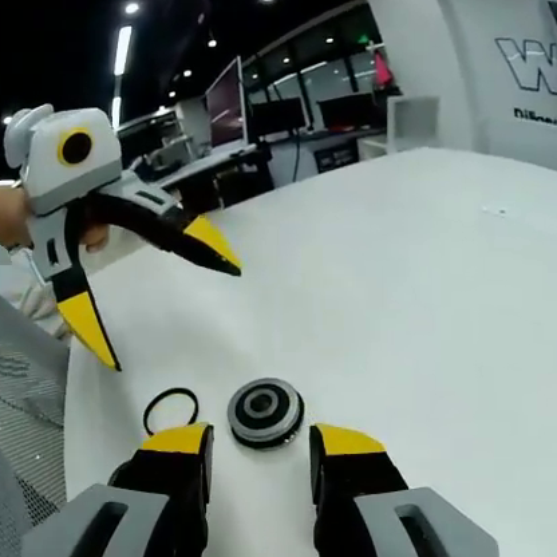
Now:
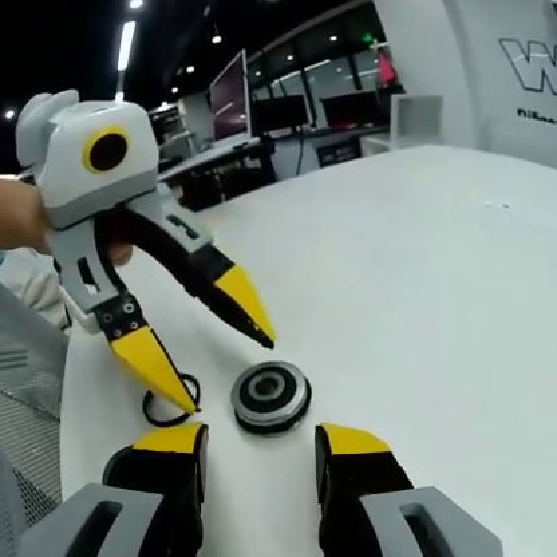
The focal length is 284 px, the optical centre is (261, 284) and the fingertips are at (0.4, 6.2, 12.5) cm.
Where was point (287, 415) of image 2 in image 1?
[282, 430]
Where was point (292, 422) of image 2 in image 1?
[286, 436]
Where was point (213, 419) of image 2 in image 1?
[215, 427]
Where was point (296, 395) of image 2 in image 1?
[289, 411]
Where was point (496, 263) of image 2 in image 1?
[492, 271]
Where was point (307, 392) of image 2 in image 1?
[300, 409]
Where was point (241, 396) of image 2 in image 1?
[237, 413]
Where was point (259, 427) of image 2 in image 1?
[255, 443]
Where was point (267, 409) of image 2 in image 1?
[262, 425]
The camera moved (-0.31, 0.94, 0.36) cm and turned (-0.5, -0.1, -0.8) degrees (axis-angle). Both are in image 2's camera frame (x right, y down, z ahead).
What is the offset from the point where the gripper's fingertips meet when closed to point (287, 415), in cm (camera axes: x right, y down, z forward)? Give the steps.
Match in image 1: (282, 430)
Lens distortion: too large to triangulate
Depth ≈ 12.9 cm
Right of the camera ≈ 1.3 cm
Down from the camera ≈ 6.4 cm
From the fingertips = (right, down, depth) - fingertips = (1.3, 6.4, 12.9) - (0.4, 6.2, 12.5) = (0.9, 0.2, 0.4) cm
Between the fingers? yes
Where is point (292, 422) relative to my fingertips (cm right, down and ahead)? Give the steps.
Match in image 1: (286, 436)
Lens distortion: too large to triangulate
Depth ≈ 13.3 cm
Right of the camera ≈ 1.6 cm
Down from the camera ≈ 7.1 cm
From the fingertips = (right, down, depth) - fingertips = (1.6, 7.1, 13.3) - (0.4, 6.2, 12.5) = (1.2, 0.9, 0.8) cm
Between the fingers? maybe
